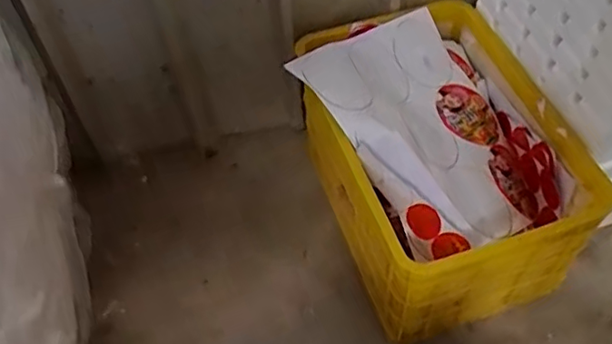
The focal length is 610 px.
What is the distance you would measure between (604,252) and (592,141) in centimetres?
34.4

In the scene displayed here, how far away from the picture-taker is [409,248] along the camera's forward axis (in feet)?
3.277

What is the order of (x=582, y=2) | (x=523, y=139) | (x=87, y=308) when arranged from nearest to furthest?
(x=582, y=2) → (x=87, y=308) → (x=523, y=139)

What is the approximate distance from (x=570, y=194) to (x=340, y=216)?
439 mm

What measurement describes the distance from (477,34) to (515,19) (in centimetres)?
12.0

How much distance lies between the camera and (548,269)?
100.8 cm

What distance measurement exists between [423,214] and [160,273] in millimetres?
560

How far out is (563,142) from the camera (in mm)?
983

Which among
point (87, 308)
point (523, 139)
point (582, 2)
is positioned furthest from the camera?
point (523, 139)

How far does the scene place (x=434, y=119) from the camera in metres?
1.085

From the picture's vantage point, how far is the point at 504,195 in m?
1.020

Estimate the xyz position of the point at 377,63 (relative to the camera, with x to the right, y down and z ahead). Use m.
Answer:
(0.131, -0.200, 1.104)

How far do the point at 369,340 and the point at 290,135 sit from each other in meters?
0.513

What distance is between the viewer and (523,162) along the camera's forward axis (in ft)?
3.539

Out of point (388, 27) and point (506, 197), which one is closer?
point (506, 197)

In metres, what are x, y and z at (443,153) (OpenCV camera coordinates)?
(0.238, -0.031, 1.040)

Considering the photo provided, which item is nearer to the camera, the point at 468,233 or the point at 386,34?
the point at 468,233

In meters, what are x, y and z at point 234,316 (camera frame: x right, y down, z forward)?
(-0.139, 0.283, 1.196)

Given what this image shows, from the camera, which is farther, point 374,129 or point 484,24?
point 484,24

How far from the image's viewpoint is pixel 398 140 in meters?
1.009

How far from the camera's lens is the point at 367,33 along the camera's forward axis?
113.4cm

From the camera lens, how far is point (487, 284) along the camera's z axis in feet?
3.310

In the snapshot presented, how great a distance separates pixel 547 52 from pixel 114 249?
0.866 meters
